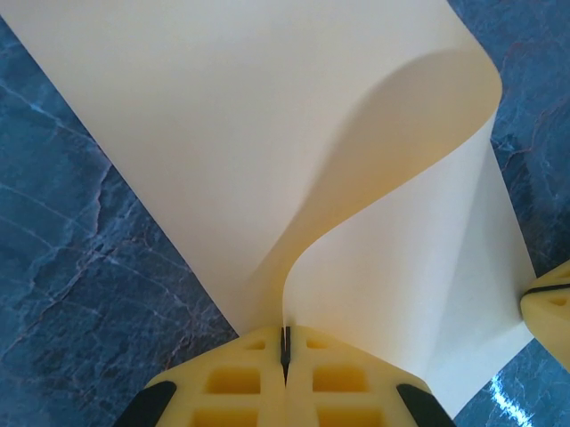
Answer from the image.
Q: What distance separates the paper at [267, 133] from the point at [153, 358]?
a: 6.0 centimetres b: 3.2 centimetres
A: a
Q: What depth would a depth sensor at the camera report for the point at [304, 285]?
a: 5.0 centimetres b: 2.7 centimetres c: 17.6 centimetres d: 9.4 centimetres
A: d
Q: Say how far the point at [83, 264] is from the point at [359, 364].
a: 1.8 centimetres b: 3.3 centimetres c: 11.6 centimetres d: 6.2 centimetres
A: d
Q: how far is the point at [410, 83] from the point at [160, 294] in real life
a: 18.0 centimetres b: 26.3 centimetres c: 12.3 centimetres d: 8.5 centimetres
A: d
